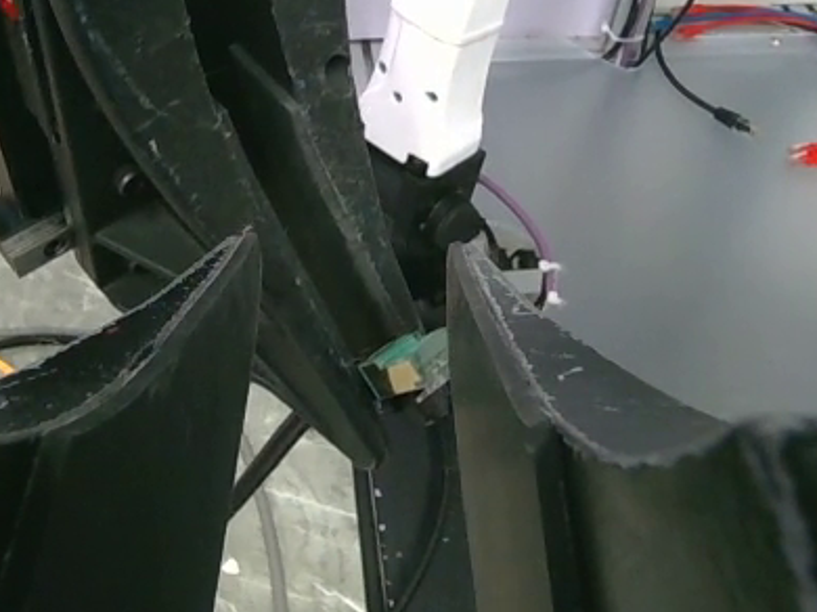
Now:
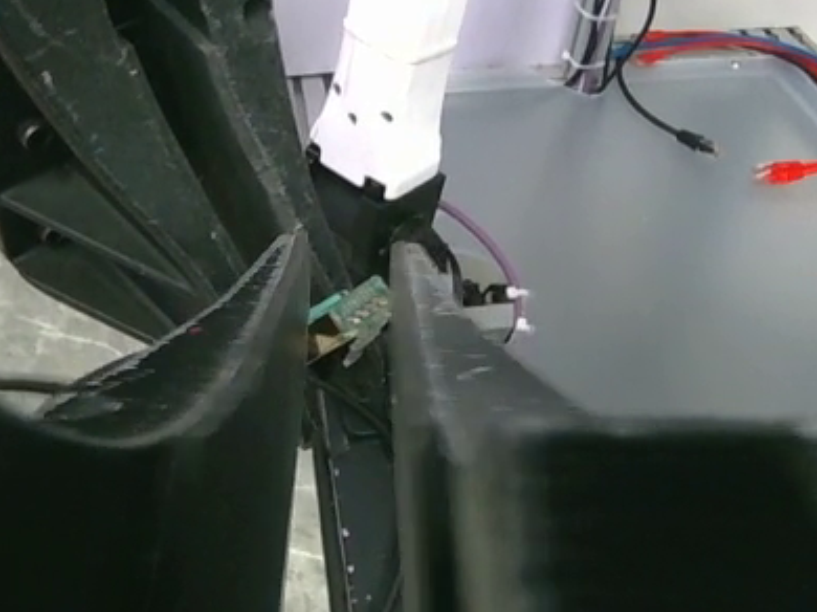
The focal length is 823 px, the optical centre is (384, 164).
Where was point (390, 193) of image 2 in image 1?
[433, 171]
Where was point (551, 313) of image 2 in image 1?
[582, 288]
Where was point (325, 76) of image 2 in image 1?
[366, 42]
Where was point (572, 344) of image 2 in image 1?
[602, 319]
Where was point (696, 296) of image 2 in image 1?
[726, 275]
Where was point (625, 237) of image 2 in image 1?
[658, 214]
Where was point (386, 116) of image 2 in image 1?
[431, 95]
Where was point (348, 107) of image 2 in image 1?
[393, 86]
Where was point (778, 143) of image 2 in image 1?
[815, 123]
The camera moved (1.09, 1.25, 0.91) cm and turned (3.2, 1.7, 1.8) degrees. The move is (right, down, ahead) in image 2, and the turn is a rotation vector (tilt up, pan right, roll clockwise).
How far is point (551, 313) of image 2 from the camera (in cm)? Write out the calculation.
Same point in image 1: (582, 288)
Lens distortion: small
Corrected for the turn = (582, 288) rotated by (-3.2, -1.7, -1.8) degrees = (563, 328)
Shift in y = 328 - 313 = 15 px
Pixels from centre = 328 - 164 = 164 px
Depth = (focal length * move down - pixels from centre * move ahead) / shift = (823 * 1.25 - 164 * 0.91) / 15 = (1028.75 - 149.24) / 15 = 879.51 / 15 = 58.6 cm
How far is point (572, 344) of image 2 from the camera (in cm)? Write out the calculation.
Same point in image 1: (602, 319)
Lens distortion: small
Corrected for the turn = (602, 319) rotated by (-3.2, -1.7, -1.8) degrees = (584, 359)
Shift in y = 359 - 344 = 15 px
Pixels from centre = 359 - 164 = 195 px
Depth = (focal length * move down - pixels from centre * move ahead) / shift = (823 * 1.25 - 195 * 0.91) / 15 = (1028.75 - 177.45) / 15 = 851.3 / 15 = 56.8 cm
